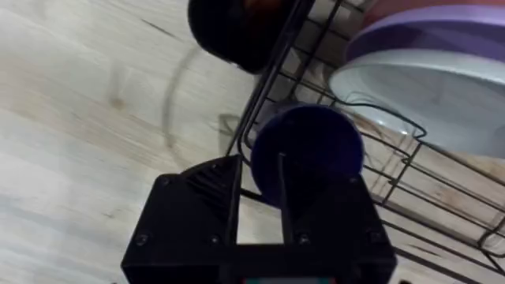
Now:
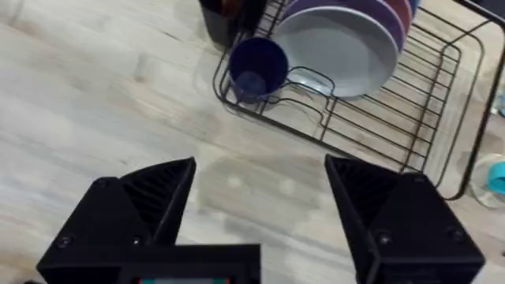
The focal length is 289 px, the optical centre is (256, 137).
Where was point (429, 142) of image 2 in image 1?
out of view
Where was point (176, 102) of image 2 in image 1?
[174, 138]
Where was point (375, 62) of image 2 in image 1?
out of view
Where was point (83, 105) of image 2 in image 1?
[39, 141]
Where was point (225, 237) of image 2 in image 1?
out of view
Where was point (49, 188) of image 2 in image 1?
[18, 244]
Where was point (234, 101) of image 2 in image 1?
hidden
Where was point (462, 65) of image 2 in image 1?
out of view
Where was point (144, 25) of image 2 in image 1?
[115, 9]
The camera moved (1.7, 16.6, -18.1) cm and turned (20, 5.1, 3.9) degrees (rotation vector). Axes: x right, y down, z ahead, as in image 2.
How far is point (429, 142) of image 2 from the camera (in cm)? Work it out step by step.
Match in image 1: out of view, so can't triangulate
Depth by eye ~ 52.3 cm
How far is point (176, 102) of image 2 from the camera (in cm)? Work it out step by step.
Match in image 1: (174, 138)
Lens distortion: small
Corrected for the turn = (174, 138) rotated by (-20, -5.1, -3.9) degrees = (142, 252)
Parallax in y = 252 - 102 = 150 px
Pixels from centre = 252 - 137 = 115 px
Depth = (focal length * move down - pixels from centre * move ahead) / parallax = (289 * 16.6 - 115 * (-18.1)) / 150 = (4797.4 - (-2081.5)) / 150 = 6878.9 / 150 = 45.9 cm
